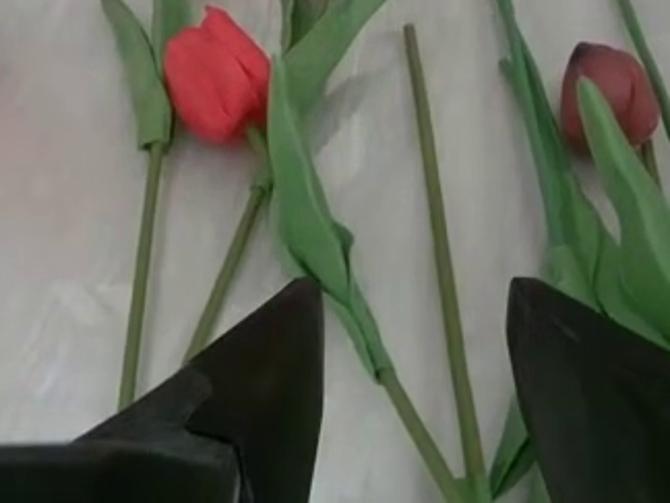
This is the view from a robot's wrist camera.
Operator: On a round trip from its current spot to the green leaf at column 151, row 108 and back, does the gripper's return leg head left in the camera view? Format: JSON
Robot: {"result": "no"}
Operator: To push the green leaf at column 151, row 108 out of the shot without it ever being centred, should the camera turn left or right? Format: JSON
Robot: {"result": "right"}
